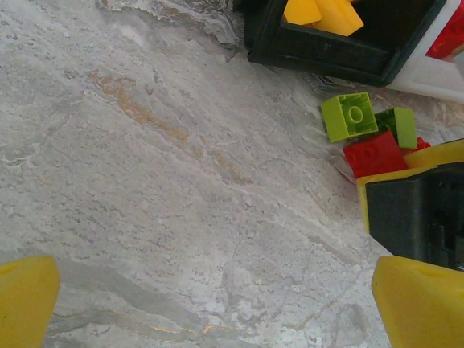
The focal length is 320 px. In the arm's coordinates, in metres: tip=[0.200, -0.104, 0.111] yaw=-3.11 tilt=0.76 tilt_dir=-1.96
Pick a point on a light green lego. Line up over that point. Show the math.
Light green lego: pixel (348, 115)
Spot straight below the gripper: (152, 252)
Offset right in the picture ~ 0.135 m
Offset up in the picture ~ 0.095 m
Picture right, in the arm's axes = (cos(yaw), sin(yaw)) = (cos(-3.11), sin(-3.11)) = (-1.000, -0.032)
Picture up, in the arm's axes = (-sin(yaw), cos(yaw)) = (0.032, -1.000)
Move = offset right * picture right + offset up * picture up = 0.135 * (-1.000, -0.032) + 0.095 * (0.032, -1.000) = (-0.132, -0.099) m
Goal = tip + move = (0.200, -0.104) + (-0.132, -0.099) = (0.068, -0.203) m
Length of the move = sqrt((-0.132)**2 + (-0.099)**2) = 0.165 m
Lined up before moving (within 0.02 m)? 0.165 >= 0.02, so no
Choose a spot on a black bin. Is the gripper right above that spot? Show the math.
Black bin: pixel (398, 14)
Spot straight below the gripper: (152, 252)
Offset right in the picture ~ 0.161 m
Offset up in the picture ~ 0.166 m
Picture right, in the arm's axes = (cos(yaw), sin(yaw)) = (cos(-3.11), sin(-3.11)) = (-1.000, -0.032)
Picture up, in the arm's axes = (-sin(yaw), cos(yaw)) = (0.032, -1.000)
Move = offset right * picture right + offset up * picture up = 0.161 * (-1.000, -0.032) + 0.166 * (0.032, -1.000) = (-0.156, -0.171) m
Goal = tip + move = (0.200, -0.104) + (-0.156, -0.171) = (0.044, -0.275) m
Length of the move = sqrt((-0.156)**2 + (-0.171)**2) = 0.231 m
Lined up (within 0.02 m)? 0.231 >= 0.02, so no
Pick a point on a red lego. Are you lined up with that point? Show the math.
Red lego: pixel (377, 155)
Spot straight below the gripper: (152, 252)
Offset right in the picture ~ 0.153 m
Offset up in the picture ~ 0.065 m
Picture right, in the arm's axes = (cos(yaw), sin(yaw)) = (cos(-3.11), sin(-3.11)) = (-1.000, -0.032)
Picture up, in the arm's axes = (-sin(yaw), cos(yaw)) = (0.032, -1.000)
Move = offset right * picture right + offset up * picture up = 0.153 * (-1.000, -0.032) + 0.065 * (0.032, -1.000) = (-0.151, -0.070) m
Goal = tip + move = (0.200, -0.104) + (-0.151, -0.070) = (0.049, -0.174) m
Length of the move = sqrt((-0.151)**2 + (-0.070)**2) = 0.166 m
Lined up (within 0.02 m)? 0.166 >= 0.02, so no
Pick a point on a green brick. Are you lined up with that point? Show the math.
Green brick: pixel (396, 119)
Spot straight below the gripper: (152, 252)
Offset right in the picture ~ 0.172 m
Offset up in the picture ~ 0.094 m
Picture right, in the arm's axes = (cos(yaw), sin(yaw)) = (cos(-3.11), sin(-3.11)) = (-1.000, -0.032)
Picture up, in the arm's axes = (-sin(yaw), cos(yaw)) = (0.032, -1.000)
Move = offset right * picture right + offset up * picture up = 0.172 * (-1.000, -0.032) + 0.094 * (0.032, -1.000) = (-0.169, -0.100) m
Goal = tip + move = (0.200, -0.104) + (-0.169, -0.100) = (0.031, -0.204) m
Length of the move = sqrt((-0.169)**2 + (-0.100)**2) = 0.196 m
Lined up (within 0.02 m)? 0.196 >= 0.02, so no
